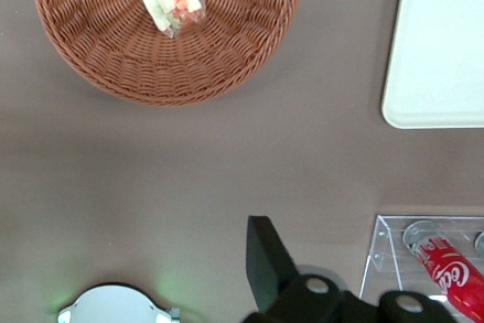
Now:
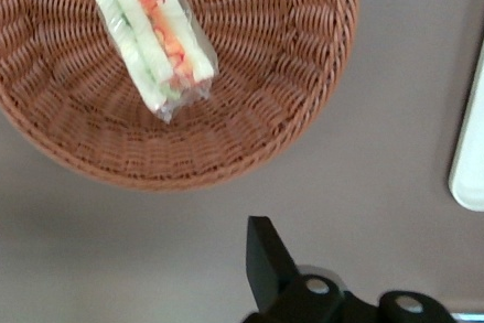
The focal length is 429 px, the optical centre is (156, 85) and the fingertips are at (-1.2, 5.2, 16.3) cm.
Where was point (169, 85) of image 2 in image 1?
[172, 14]
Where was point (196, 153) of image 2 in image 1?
[192, 79]
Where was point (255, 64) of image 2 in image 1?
[234, 14]
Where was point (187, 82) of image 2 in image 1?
[184, 12]
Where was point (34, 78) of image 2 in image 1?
[75, 24]
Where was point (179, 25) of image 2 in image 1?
out of view
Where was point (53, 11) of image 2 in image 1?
out of view
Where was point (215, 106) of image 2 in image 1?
[206, 46]
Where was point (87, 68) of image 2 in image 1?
[113, 17]
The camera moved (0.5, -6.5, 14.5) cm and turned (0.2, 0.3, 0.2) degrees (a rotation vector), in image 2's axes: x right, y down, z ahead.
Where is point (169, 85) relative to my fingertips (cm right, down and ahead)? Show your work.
In image 1: (172, 14)
Lens distortion: small
With the camera's turn undone = (172, 14) rotated by (-0.2, -0.3, -0.2) degrees = (169, 15)
Parallax in y = 15 - 85 = -70 px
Pixels from centre = 15 - 85 = -70 px
Depth = (focal length * move down - pixels from centre * move ahead) / parallax = (429 * (-6.5) - (-70) * 14.5) / (-70) = (-2788.5 - (-1015)) / (-70) = -1773.5 / (-70) = 25.3 cm
Right of the camera = (x - centre x) * depth / focal length = (169 - 156) * 25.3 / 429 = 0.8 cm
Down from the camera = (y - centre y) * depth / focal length = (85 - 85) * 25.3 / 429 = 0.0 cm
From the fingertips = (right, down, depth) - fingertips = (0.8, 0.0, 25.3) - (-1.2, 5.2, 16.3) = (2.0, -5.2, 9.0) cm
Would closing now pinch that exact spot? no
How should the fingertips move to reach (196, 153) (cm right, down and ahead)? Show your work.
In image 1: (192, 79)
Lens distortion: small
With the camera's turn undone = (192, 79) rotated by (-0.2, -0.3, -0.2) degrees = (190, 80)
Parallax in y = 80 - 153 = -73 px
Pixels from centre = 80 - 85 = -5 px
Depth = (focal length * move down - pixels from centre * move ahead) / parallax = (429 * (-6.5) - (-5) * 14.5) / (-73) = (-2788.5 - (-72.5)) / (-73) = -2716 / (-73) = 37.2 cm
Right of the camera = (x - centre x) * depth / focal length = (196 - 156) * 37.2 / 429 = 3.5 cm
Down from the camera = (y - centre y) * depth / focal length = (153 - 85) * 37.2 / 429 = 5.9 cm
From the fingertips = (right, down, depth) - fingertips = (3.5, 5.9, 37.2) - (-1.2, 5.2, 16.3) = (4.7, 0.7, 20.9) cm
Would closing now pinch that exact spot? no
